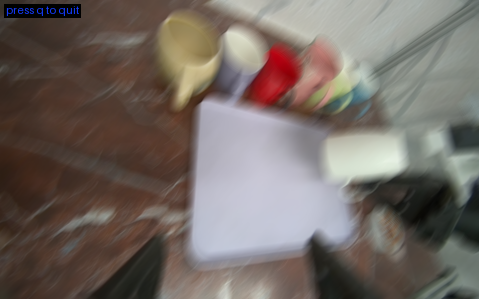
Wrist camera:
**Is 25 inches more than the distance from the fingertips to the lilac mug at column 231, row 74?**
yes

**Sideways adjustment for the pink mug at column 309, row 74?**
right 6.1 inches

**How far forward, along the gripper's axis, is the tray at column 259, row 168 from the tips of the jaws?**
roughly 8.9 inches

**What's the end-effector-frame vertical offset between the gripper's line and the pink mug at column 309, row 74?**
up 2.3 inches

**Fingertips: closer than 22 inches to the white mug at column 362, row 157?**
yes

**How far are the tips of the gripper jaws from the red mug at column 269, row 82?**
roughly 12.1 inches

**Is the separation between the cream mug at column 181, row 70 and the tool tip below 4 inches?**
no

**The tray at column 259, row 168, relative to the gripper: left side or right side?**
right

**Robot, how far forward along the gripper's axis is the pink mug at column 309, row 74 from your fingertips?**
roughly 12.5 inches

